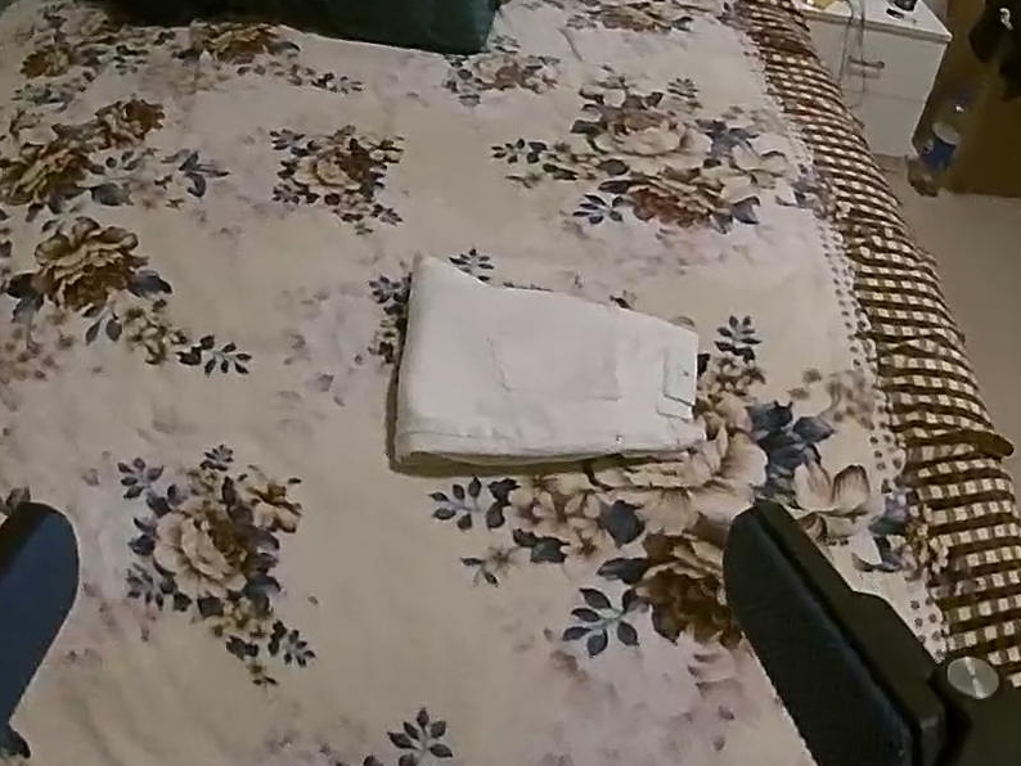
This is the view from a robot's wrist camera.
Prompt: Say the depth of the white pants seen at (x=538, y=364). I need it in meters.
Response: 0.785

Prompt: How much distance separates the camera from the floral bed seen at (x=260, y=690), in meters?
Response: 0.599

